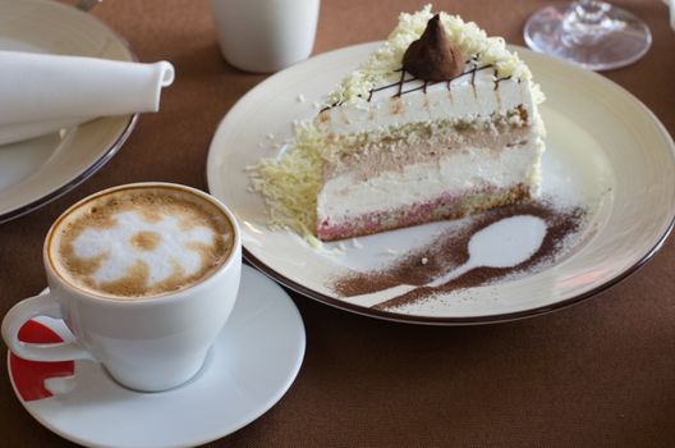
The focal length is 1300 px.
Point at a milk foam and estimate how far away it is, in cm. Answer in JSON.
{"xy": [141, 242], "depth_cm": 49.2}
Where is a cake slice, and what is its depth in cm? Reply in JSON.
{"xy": [414, 135], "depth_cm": 63.0}
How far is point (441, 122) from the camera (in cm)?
62.7
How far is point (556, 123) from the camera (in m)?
0.67
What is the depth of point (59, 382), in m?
0.50
